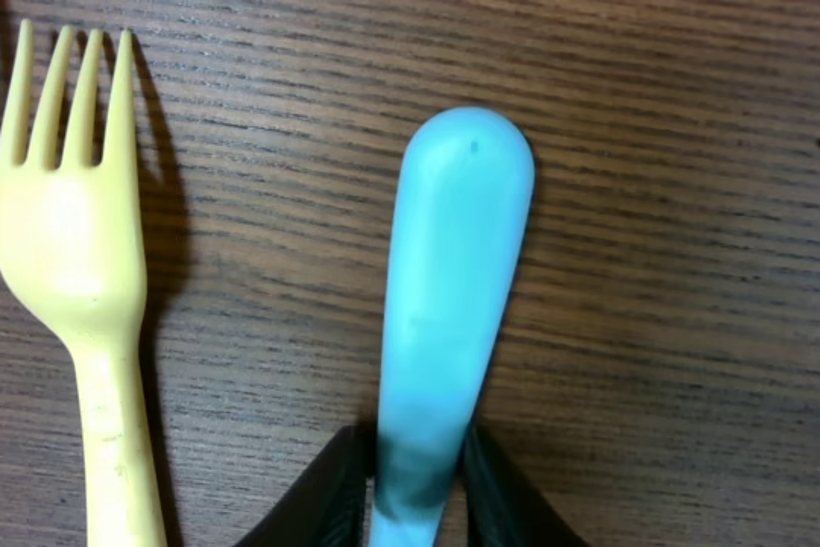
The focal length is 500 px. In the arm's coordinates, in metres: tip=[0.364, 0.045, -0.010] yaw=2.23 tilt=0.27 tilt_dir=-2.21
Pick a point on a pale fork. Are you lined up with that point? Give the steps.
Pale fork: at (69, 243)
Where the gripper would land: (412, 449)
Offset right in the image ≈ -0.061 m
Offset up in the image ≈ 0.039 m
Image right, in the arm's axes = (cos(yaw), sin(yaw)) = (cos(2.23), sin(2.23)) = (-0.612, 0.790)
Image up, in the arm's axes = (-sin(yaw), cos(yaw)) = (-0.790, -0.612)
Move = offset right × image right + offset up × image up = -0.061 × (-0.612, 0.790) + 0.039 × (-0.790, -0.612) = (0.007, -0.072) m
Goal = tip + move = (0.364, 0.045) + (0.007, -0.072) = (0.371, -0.027) m
Length of the move = √(0.007² + (-0.072)²) = 0.072 m
Lined up (within 0.02 m)? 0.072 ≥ 0.02, so no
